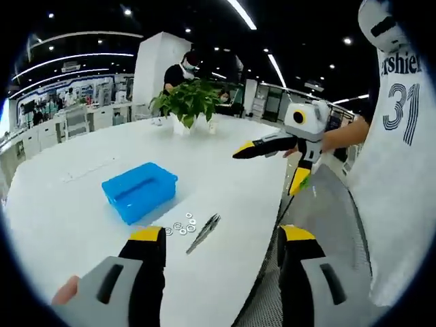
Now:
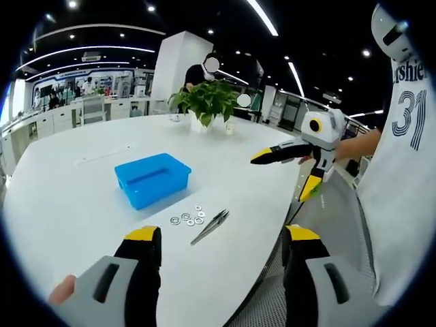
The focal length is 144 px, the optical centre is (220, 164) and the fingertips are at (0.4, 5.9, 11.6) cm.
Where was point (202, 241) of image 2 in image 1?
[197, 249]
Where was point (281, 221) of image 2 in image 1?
[273, 218]
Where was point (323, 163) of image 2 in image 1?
[310, 155]
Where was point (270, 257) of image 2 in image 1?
[266, 256]
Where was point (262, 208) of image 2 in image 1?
[252, 207]
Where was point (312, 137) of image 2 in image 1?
[296, 129]
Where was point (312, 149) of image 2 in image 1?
[297, 141]
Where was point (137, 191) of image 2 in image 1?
[126, 206]
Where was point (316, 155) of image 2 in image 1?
[301, 148]
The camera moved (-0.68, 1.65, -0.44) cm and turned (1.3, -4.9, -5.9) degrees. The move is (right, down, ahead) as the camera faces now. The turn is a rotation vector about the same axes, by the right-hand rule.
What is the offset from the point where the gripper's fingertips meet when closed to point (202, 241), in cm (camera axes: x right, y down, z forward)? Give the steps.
Same point in image 1: (197, 249)
Lens distortion: too large to triangulate
Estimated depth ≈ 23.5 cm
Right of the camera ≈ -3.3 cm
Down from the camera ≈ 14.1 cm
Offset = (right, down, depth) - fingertips = (-3.3, 14.1, 23.5) - (0.4, 5.9, 11.6) = (-3.7, 8.2, 11.9) cm
Between the fingers? no
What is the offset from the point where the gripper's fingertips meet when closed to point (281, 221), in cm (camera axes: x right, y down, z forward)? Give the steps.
Same point in image 1: (273, 218)
Lens distortion: too large to triangulate
Estimated depth ≈ 31.6 cm
Right of the camera ≈ 15.2 cm
Down from the camera ≈ 14.4 cm
Offset = (right, down, depth) - fingertips = (15.2, 14.4, 31.6) - (0.4, 5.9, 11.6) = (14.8, 8.5, 20.0) cm
Between the fingers? no
